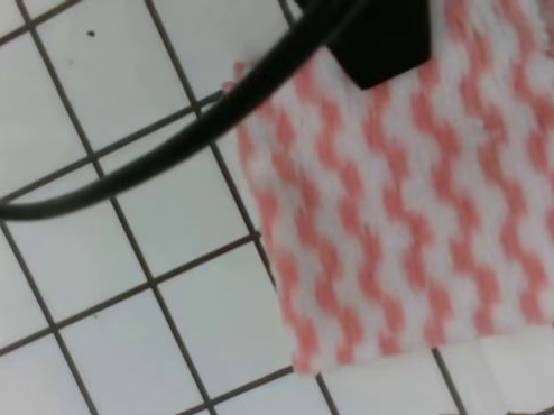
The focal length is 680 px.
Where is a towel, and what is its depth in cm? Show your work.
Position in the image: (409, 202)
Edge pixels: (400, 75), (455, 341)
Span in the image = sqrt((455 - 400)^2 + (341 - 75)^2) = 272 px
True span ≈ 9.2 cm
Depth = focal length * true span / span in the image = 680 * 9.2 / 272 = 23.0 cm
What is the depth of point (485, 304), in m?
0.234
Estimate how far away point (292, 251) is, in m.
0.237
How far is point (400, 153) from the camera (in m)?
0.229
